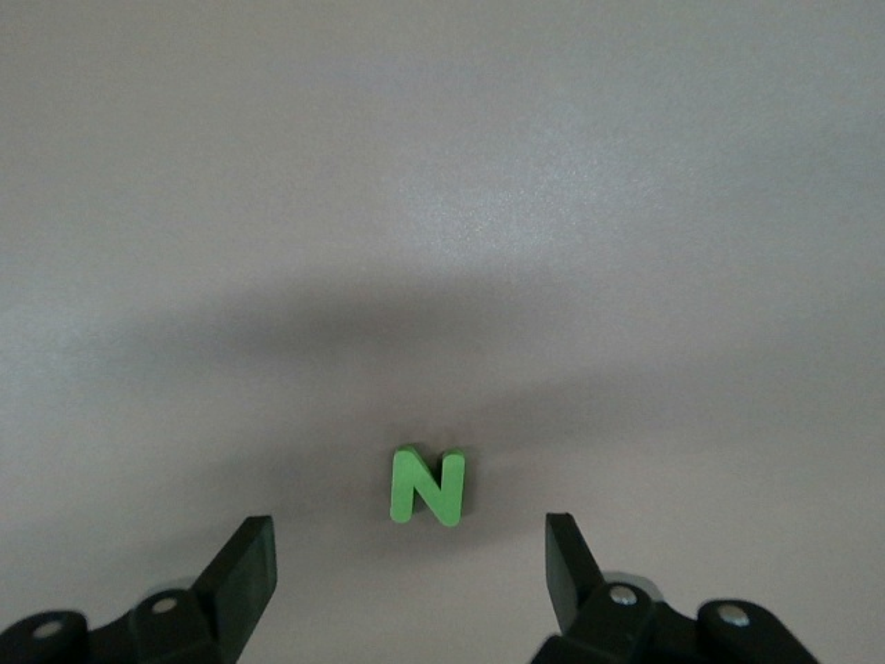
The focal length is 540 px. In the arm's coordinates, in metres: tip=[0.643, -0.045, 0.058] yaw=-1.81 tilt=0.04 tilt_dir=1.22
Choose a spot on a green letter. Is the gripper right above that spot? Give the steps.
Green letter: pixel (412, 477)
Spot straight below the gripper: (422, 462)
Offset right in the image ~ -0.005 m
Offset up in the image ~ -0.006 m
Image right, in the arm's axes = (cos(yaw), sin(yaw)) = (cos(-1.81), sin(-1.81)) = (-0.237, -0.972)
Image up, in the arm's axes = (-sin(yaw), cos(yaw)) = (0.972, -0.237)
Move = offset right * image right + offset up * image up = -0.005 * (-0.237, -0.972) + (-0.006) * (0.972, -0.237) = (-0.005, 0.006) m
Target = tip + move = (0.643, -0.045) + (-0.005, 0.006) = (0.638, -0.039) m
Length of the move = sqrt((-0.005)**2 + 0.006**2) = 0.008 m
Lined up (within 0.02 m)? 0.008 < 0.02, so yes
